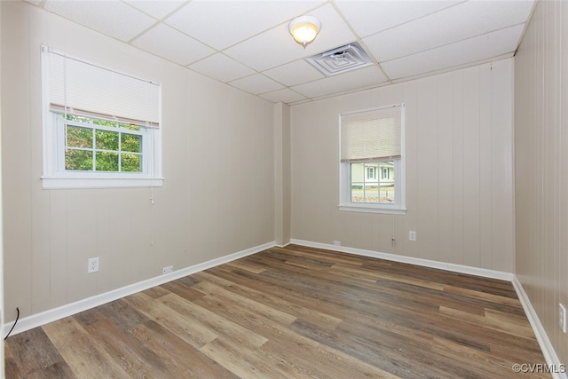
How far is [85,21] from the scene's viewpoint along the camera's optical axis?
2297 millimetres

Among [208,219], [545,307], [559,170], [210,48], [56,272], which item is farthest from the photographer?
[208,219]

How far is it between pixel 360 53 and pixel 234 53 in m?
1.37

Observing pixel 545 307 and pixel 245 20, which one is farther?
pixel 245 20

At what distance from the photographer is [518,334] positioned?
6.48ft

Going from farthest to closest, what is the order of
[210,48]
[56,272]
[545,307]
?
[210,48], [56,272], [545,307]

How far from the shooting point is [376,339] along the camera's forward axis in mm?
1956

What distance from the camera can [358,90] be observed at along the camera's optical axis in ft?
13.0

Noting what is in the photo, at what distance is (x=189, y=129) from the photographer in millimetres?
3264

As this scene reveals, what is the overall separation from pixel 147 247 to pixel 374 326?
2.38 metres

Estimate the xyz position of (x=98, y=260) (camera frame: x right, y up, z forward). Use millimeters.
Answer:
(-1746, -670, 2502)

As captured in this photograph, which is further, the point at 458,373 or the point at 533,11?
the point at 533,11

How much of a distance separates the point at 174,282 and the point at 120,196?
3.68ft

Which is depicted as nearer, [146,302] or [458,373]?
[458,373]

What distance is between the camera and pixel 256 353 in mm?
1805

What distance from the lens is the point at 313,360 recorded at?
1.73 metres

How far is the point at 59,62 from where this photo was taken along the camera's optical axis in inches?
88.3

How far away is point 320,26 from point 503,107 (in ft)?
7.64

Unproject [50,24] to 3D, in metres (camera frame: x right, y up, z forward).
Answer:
(-1.93, 1.36, 2.19)

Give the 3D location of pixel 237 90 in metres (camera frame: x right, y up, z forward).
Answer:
(-0.69, 1.47, 3.95)

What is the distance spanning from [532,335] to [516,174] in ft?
5.33

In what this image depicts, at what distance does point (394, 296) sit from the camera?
2643 mm

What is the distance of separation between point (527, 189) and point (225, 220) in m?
3.33
